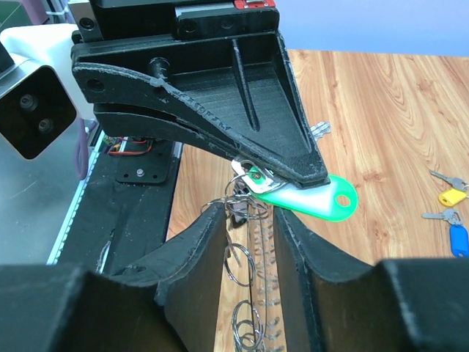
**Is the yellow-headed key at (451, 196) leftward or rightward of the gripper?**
Right.

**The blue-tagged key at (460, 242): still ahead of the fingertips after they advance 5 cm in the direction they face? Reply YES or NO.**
YES.

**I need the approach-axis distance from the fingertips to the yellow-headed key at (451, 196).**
About 18 cm.

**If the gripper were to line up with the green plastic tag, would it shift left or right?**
Right.

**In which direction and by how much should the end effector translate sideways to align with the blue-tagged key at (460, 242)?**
Right: 27 cm.

